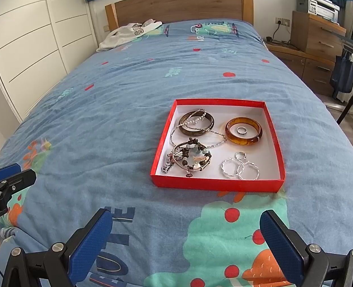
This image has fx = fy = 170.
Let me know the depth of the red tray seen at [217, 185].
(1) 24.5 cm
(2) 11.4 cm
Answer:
(1)
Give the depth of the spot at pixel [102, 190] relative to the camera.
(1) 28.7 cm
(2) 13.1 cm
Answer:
(1)
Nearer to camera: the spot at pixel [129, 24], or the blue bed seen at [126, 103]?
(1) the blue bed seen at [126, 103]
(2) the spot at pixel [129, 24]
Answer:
(1)
